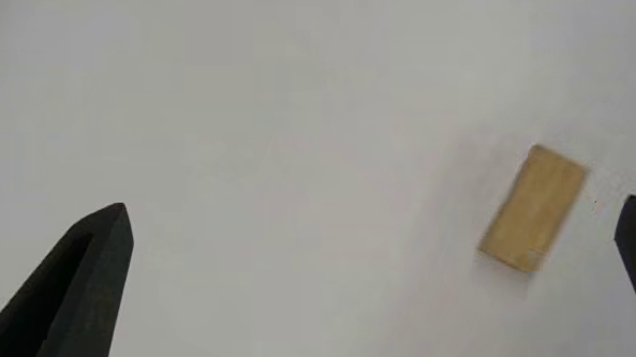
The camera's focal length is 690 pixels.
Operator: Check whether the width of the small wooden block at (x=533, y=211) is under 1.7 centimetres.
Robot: No
